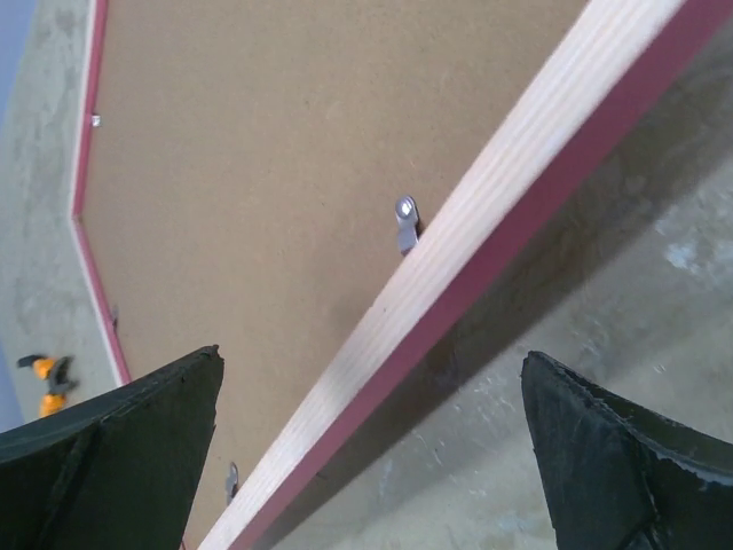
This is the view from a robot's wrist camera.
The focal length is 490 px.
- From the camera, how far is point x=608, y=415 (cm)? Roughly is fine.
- 9 cm.
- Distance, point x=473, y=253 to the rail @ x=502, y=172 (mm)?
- 20 mm.
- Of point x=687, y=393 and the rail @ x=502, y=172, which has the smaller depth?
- The rail @ x=502, y=172.
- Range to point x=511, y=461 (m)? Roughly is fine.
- 0.21 m.
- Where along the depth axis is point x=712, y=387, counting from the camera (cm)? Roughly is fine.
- 16 cm.
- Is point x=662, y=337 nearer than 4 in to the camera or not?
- No.
